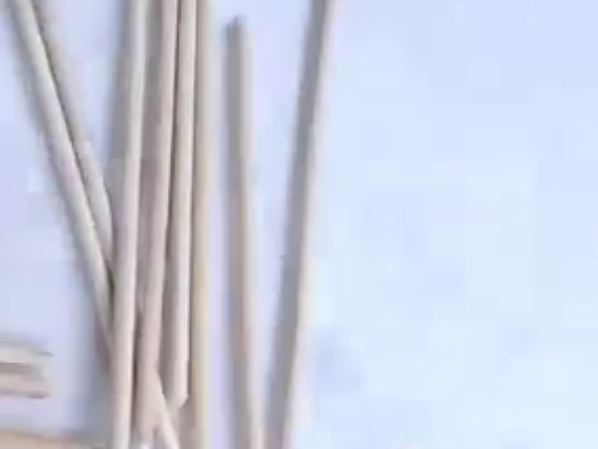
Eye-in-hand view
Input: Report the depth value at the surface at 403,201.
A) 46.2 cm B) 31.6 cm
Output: B
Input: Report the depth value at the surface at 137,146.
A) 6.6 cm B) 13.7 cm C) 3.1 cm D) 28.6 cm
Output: D
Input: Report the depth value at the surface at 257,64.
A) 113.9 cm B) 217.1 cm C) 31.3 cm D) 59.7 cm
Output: C
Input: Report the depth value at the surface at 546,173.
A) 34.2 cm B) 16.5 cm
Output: A
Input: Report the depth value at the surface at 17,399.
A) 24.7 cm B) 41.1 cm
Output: A
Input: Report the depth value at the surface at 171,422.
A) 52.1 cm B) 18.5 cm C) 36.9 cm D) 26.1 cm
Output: D
